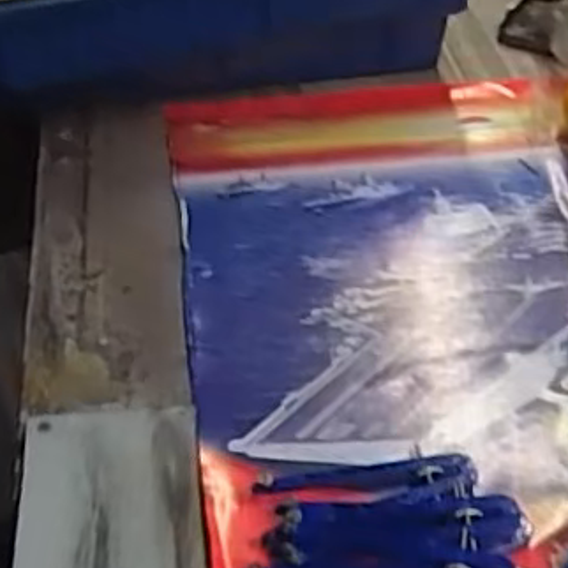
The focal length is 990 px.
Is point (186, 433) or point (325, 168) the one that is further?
point (325, 168)

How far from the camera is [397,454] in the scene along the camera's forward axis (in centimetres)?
56.6

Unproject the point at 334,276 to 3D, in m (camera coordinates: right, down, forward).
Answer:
(0.035, -0.006, 0.688)

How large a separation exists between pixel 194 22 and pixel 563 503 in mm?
449

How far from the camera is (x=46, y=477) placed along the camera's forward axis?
0.557 m

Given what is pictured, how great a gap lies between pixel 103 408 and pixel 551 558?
268 mm

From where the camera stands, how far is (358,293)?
0.675m

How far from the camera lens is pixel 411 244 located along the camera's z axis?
71.7 centimetres

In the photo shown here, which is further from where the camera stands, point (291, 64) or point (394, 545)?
point (291, 64)

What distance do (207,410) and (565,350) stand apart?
0.232 meters

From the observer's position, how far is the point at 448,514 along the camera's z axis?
512 mm

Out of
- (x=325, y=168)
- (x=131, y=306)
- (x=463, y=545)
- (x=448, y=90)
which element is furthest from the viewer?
(x=448, y=90)

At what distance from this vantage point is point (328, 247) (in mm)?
712

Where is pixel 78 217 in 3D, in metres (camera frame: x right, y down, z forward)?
(-0.152, -0.049, 0.743)

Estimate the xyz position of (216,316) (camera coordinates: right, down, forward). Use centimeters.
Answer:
(-4.5, 2.1, 65.9)

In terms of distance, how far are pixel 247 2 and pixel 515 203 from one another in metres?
0.260

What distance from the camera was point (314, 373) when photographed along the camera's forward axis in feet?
2.030

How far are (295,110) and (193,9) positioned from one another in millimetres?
138

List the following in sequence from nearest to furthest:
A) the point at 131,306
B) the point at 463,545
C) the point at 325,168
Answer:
the point at 463,545 < the point at 131,306 < the point at 325,168

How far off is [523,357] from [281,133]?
0.982 ft

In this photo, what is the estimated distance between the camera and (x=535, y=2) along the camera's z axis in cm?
97.4

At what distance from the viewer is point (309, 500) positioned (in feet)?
1.761

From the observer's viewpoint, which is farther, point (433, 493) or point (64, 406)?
point (64, 406)
